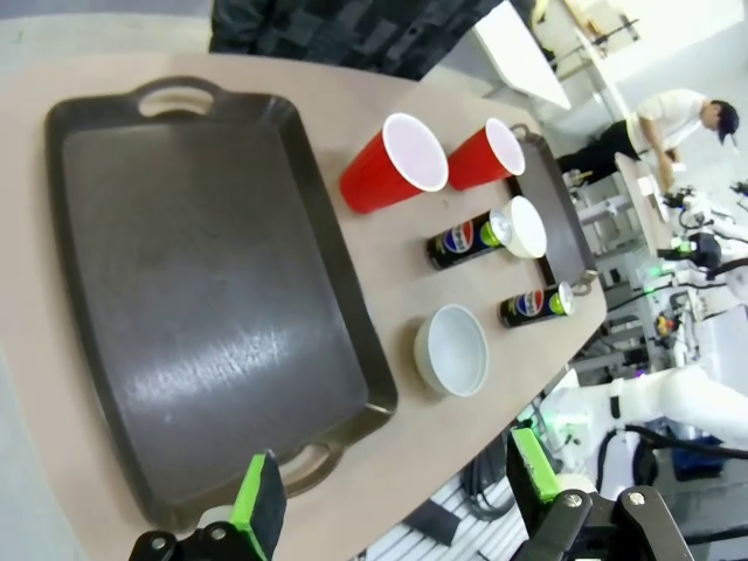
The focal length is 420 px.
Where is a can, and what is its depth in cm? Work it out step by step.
Position in the image: (479, 236)
Opposite edges: (429, 258), (509, 222)
Size in the image = √((509 - 429)² + (258 - 222)²) = 88 px
Physical size ≈ 12.1 cm
Depth = focal length · physical size / size in the image = 420 · 12.1 / 88 = 57.8 cm
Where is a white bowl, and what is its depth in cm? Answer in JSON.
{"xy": [450, 339], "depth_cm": 54.5}
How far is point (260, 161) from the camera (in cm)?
44.1
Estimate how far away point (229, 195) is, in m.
0.408
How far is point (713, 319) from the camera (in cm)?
201.4
